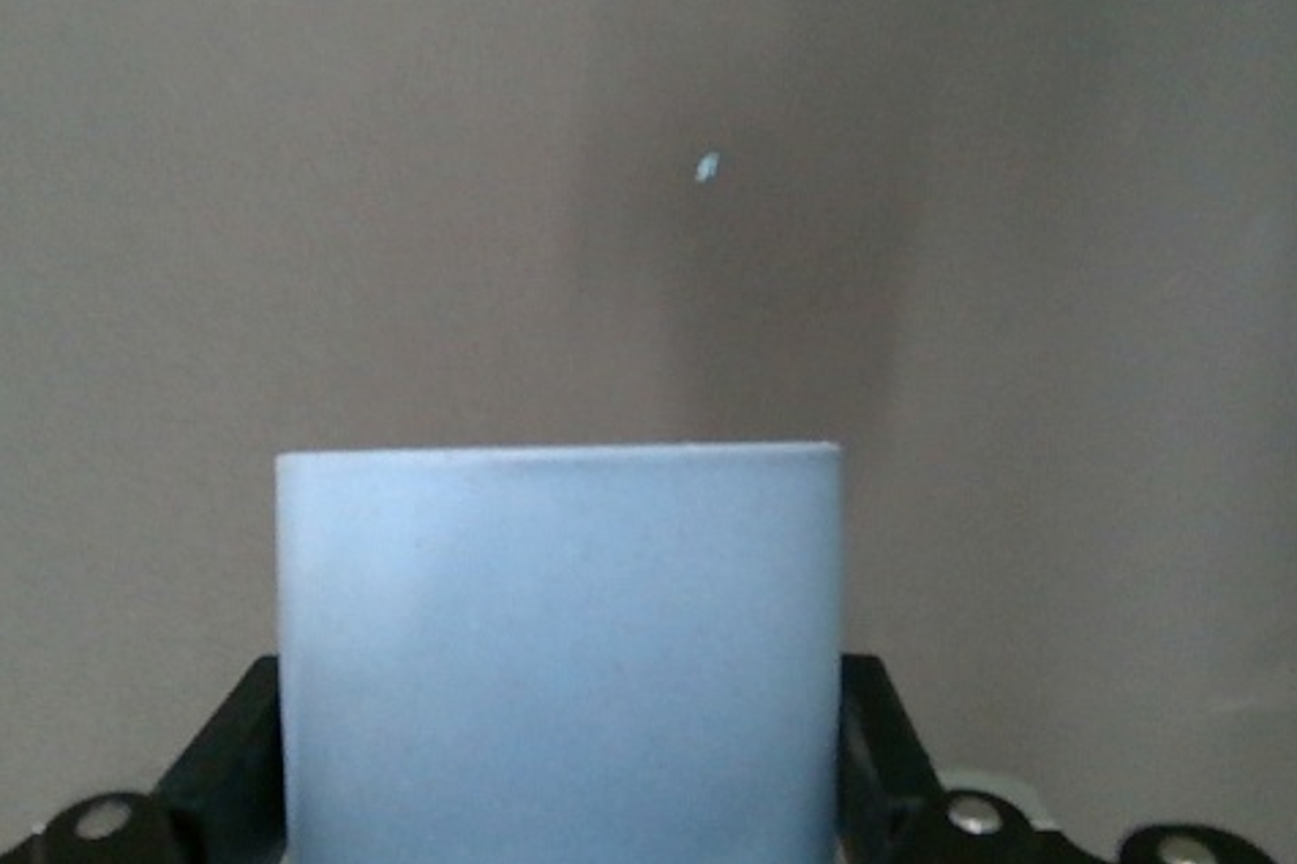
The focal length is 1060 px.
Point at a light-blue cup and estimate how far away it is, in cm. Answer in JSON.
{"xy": [565, 658], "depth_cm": 11.0}
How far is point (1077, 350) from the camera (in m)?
0.36
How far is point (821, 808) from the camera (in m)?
0.13
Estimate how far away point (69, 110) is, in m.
0.32
